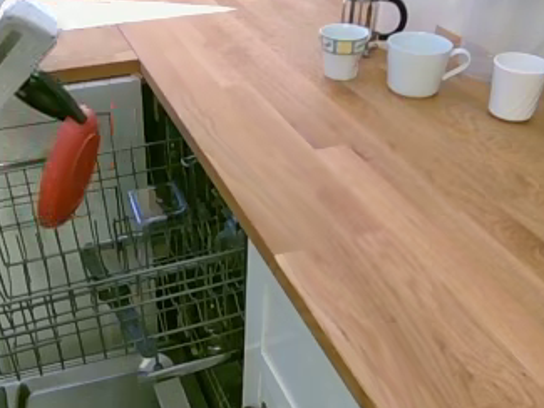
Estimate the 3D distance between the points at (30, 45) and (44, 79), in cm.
6.2
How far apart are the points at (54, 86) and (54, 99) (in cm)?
1.9
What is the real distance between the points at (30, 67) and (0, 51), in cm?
4.3
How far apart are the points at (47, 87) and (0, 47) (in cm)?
8.0
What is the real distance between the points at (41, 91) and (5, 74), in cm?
5.1
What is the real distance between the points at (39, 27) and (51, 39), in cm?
2.1
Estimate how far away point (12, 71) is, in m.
0.873
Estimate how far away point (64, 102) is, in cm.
91.2
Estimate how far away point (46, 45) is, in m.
0.840
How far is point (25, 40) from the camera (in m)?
0.839
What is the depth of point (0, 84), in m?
0.890
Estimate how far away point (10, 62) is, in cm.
86.5
